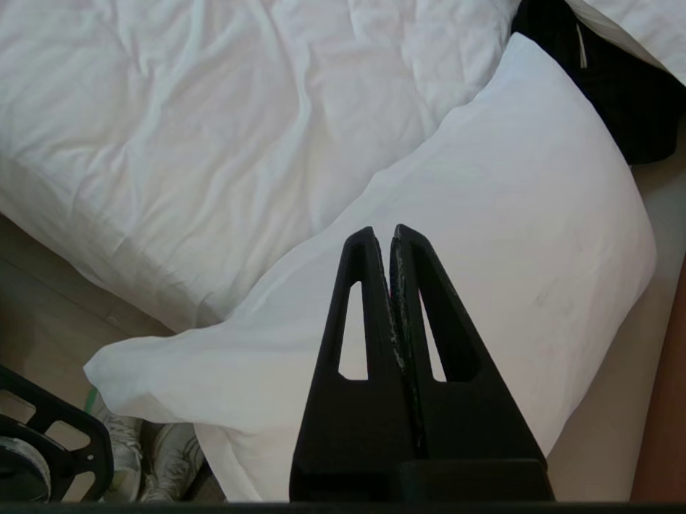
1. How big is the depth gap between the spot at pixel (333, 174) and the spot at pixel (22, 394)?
8.9 in
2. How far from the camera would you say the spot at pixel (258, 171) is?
21.9 in
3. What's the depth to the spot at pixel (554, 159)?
21.9 in
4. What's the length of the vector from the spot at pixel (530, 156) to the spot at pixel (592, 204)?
3.8 in
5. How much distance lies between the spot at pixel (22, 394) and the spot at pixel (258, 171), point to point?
12.5 in
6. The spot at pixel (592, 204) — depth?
21.9 in
